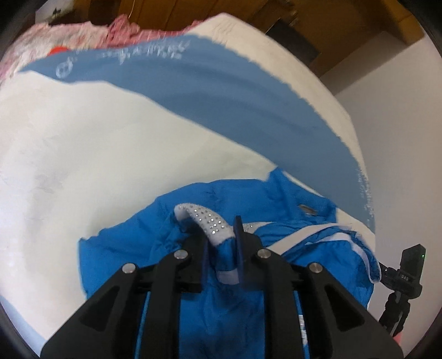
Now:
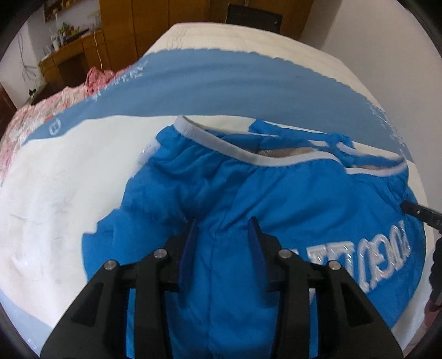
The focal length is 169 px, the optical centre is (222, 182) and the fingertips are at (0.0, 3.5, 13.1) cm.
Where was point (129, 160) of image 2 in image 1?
[142, 166]
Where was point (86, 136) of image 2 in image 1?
[99, 103]
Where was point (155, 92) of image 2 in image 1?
[189, 88]
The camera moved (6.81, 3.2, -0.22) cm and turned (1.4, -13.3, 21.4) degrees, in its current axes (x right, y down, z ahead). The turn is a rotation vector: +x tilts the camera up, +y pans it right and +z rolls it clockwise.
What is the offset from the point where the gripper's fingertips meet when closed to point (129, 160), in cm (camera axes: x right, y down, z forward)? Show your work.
Same point in image 1: (142, 166)
Lens distortion: too large to triangulate
Estimated depth ≈ 17.9 cm
Right of the camera ≈ -11.1 cm
Down from the camera ≈ -2.5 cm
Offset = (right, down, depth) - fingertips = (-11.1, -2.5, 17.9) - (0.0, 3.5, 13.1) = (-11.1, -6.0, 4.8) cm
Is that point where the fingertips would close? no
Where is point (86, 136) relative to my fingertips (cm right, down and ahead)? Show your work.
Same point in image 1: (99, 103)
Lens distortion: too large to triangulate
Estimated depth ≈ 18.8 cm
Right of the camera ≈ -20.6 cm
Down from the camera ≈ -7.0 cm
Offset = (right, down, depth) - fingertips = (-20.6, -7.0, 18.8) - (0.0, 3.5, 13.1) = (-20.6, -10.5, 5.7) cm
Is that point where the fingertips would close? no
